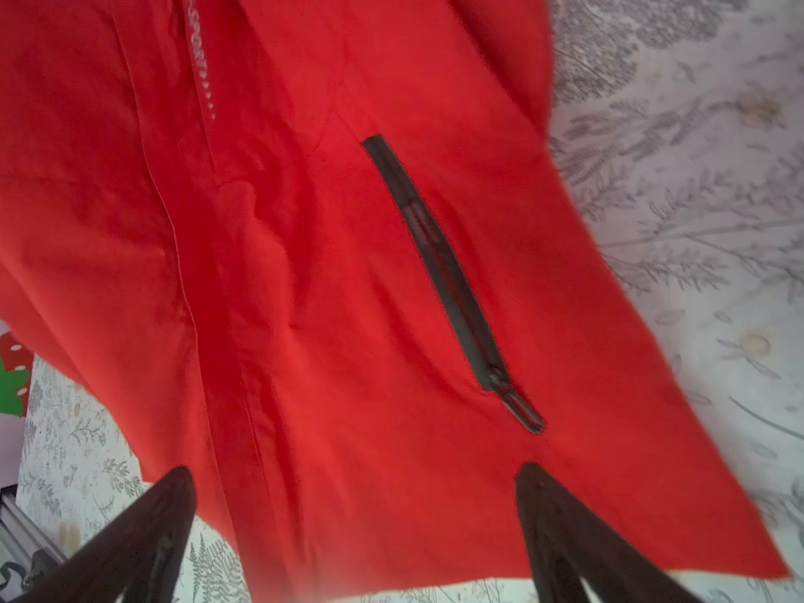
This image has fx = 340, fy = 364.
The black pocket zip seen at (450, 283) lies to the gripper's right.
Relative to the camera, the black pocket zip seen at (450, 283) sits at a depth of 18cm.
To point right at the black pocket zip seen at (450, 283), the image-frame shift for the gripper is up.
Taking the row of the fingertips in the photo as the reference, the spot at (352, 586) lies below it.
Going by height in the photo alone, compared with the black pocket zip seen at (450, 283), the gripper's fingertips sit lower.
